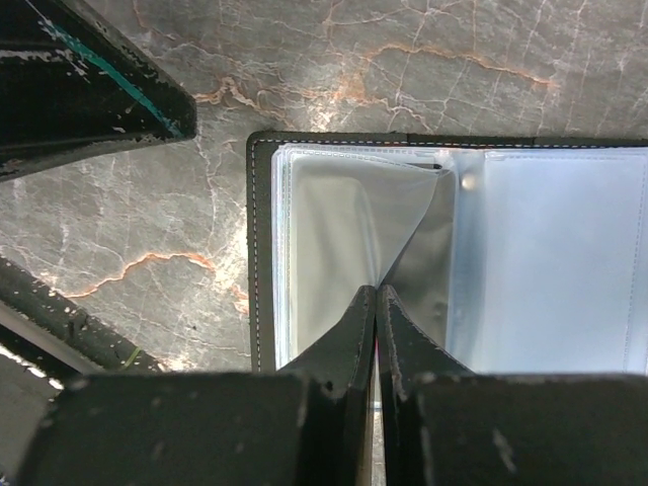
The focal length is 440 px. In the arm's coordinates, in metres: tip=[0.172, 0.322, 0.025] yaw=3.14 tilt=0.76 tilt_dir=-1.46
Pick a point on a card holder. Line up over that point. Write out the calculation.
Card holder: at (527, 235)
Going straight down, the gripper lands at: (382, 284)
Offset right in the image ≈ 0.051 m
Offset up in the image ≈ 0.020 m
Image right, in the arm's axes = (cos(yaw), sin(yaw)) = (cos(3.14), sin(3.14)) = (-1.000, 0.002)
Image up, in the arm's axes = (-sin(yaw), cos(yaw)) = (-0.002, -1.000)
Move = offset right · image right + offset up · image up = 0.051 · (-1.000, 0.002) + 0.020 · (-0.002, -1.000) = (-0.051, -0.020) m
Goal = tip + move = (0.172, 0.322) + (-0.051, -0.020) = (0.121, 0.302) m
Distance to move = √((-0.051)² + (-0.020)²) = 0.055 m
Lined up before the move (within 0.02 m)? 0.055 ≥ 0.02, so no
